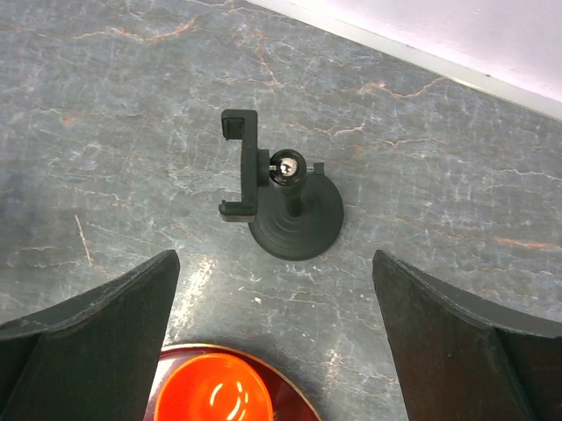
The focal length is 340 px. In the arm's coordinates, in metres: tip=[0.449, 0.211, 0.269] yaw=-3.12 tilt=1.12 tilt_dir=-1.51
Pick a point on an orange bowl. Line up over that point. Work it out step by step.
Orange bowl: pixel (215, 386)
Where the gripper would land: (295, 284)
Gap right in the image ≈ -0.080 m
Gap up in the image ≈ -0.100 m
Image right, in the arm's axes = (cos(yaw), sin(yaw)) = (cos(-3.12), sin(-3.12)) = (-1.000, -0.022)
Image up, in the arm's axes = (-sin(yaw), cos(yaw)) = (0.022, -1.000)
Move = gap right · image right + gap up · image up = -0.080 · (-1.000, -0.022) + (-0.100) · (0.022, -1.000) = (0.078, 0.102) m
Target = tip + move = (0.449, 0.211) + (0.078, 0.102) = (0.527, 0.313) m
Distance to move = √(0.078² + 0.102²) = 0.128 m
Already lined up (within 0.02 m)? 0.128 ≥ 0.02, so no
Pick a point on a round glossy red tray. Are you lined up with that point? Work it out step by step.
Round glossy red tray: pixel (291, 407)
Where the gripper would land: (295, 284)
Gap right in the image ≈ -0.006 m
Gap up in the image ≈ -0.125 m
Image right, in the arm's axes = (cos(yaw), sin(yaw)) = (cos(-3.12), sin(-3.12)) = (-1.000, -0.022)
Image up, in the arm's axes = (-sin(yaw), cos(yaw)) = (0.022, -1.000)
Move = gap right · image right + gap up · image up = -0.006 · (-1.000, -0.022) + (-0.125) · (0.022, -1.000) = (0.003, 0.125) m
Target = tip + move = (0.449, 0.211) + (0.003, 0.125) = (0.452, 0.336) m
Distance to move = √(0.003² + 0.125²) = 0.125 m
Lined up (within 0.02 m)? 0.125 ≥ 0.02, so no
